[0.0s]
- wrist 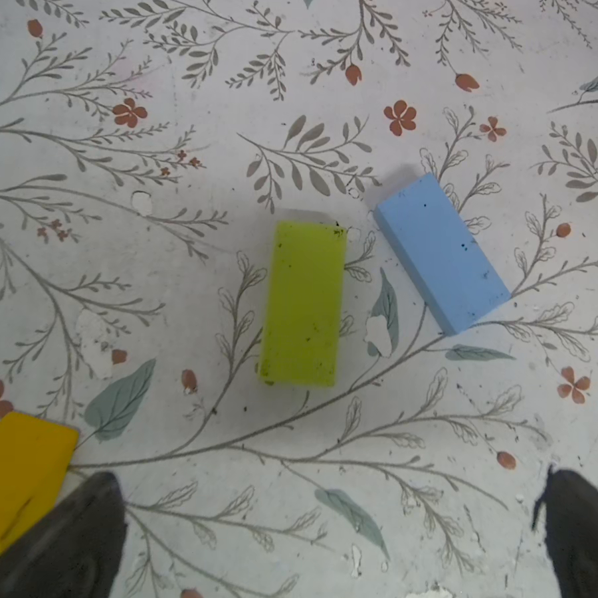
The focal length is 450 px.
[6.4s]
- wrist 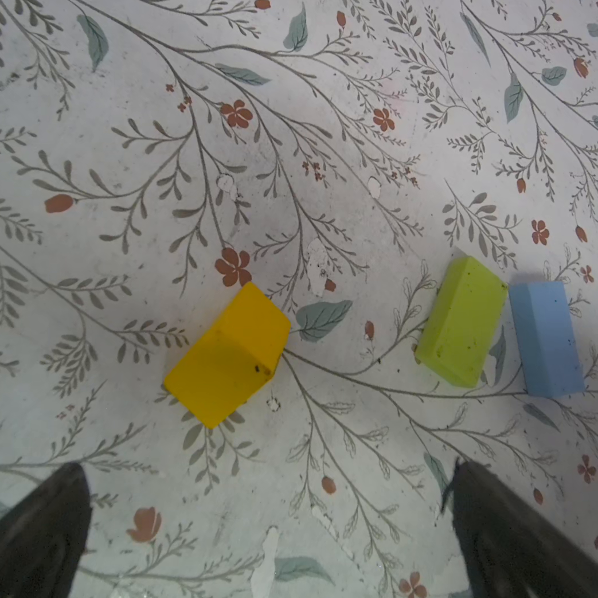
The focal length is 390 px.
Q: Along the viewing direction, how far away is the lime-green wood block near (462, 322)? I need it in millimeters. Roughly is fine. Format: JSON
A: {"estimate_mm": 204}
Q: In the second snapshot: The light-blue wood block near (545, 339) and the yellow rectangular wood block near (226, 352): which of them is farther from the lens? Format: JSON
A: {"estimate": "light-blue wood block"}
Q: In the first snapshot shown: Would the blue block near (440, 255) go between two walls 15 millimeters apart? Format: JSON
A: {"estimate": false}
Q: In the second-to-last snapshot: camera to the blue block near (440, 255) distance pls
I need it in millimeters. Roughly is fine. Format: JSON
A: {"estimate_mm": 187}
